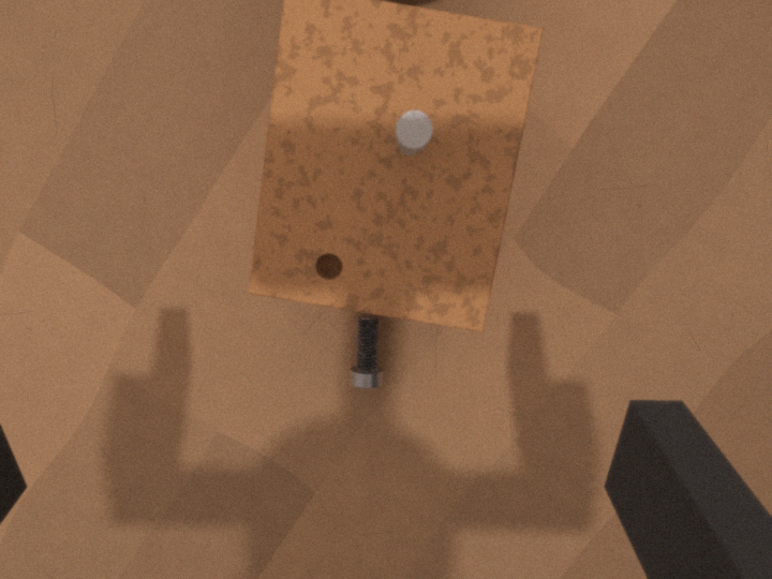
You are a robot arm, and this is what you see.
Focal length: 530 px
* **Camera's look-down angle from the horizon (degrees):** 80 deg
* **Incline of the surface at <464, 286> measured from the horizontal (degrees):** 0 deg
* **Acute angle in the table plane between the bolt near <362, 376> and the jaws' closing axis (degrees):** 89 deg
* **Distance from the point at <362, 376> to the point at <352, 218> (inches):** 3 in
